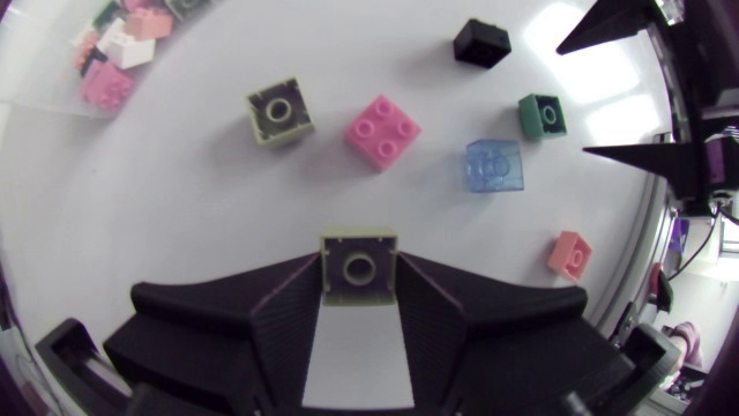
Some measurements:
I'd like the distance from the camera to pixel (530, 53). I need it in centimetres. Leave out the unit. 17.2
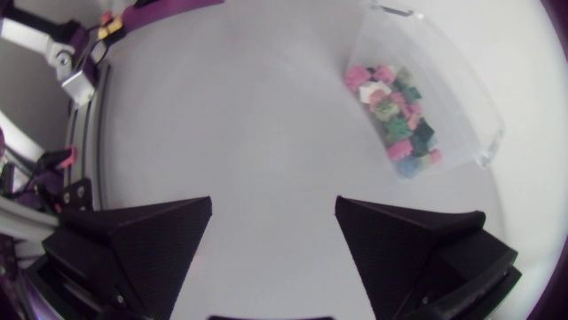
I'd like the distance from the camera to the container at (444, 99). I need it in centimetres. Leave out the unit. 15.7
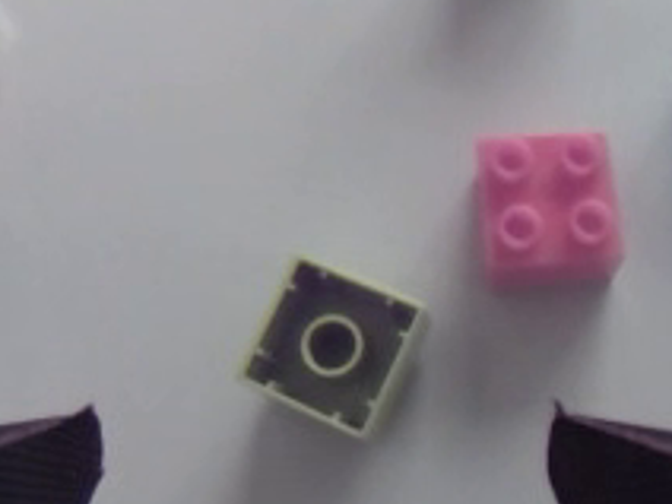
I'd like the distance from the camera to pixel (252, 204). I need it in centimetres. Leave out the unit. 19.1
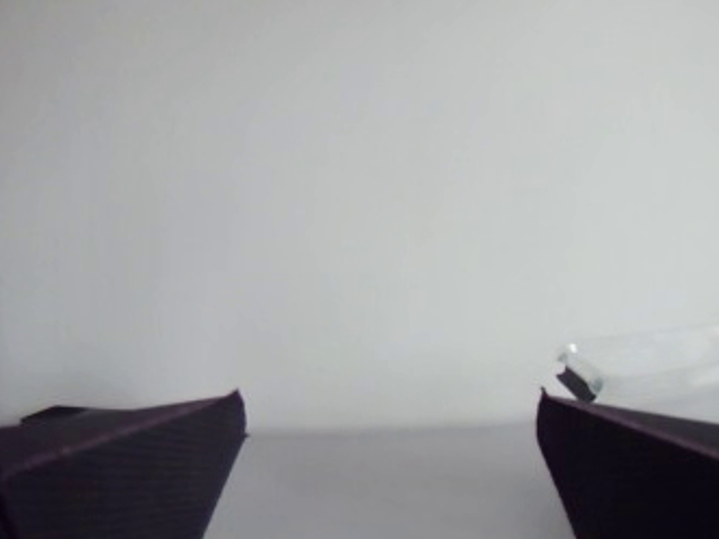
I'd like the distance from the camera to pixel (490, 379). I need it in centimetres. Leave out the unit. 77.9
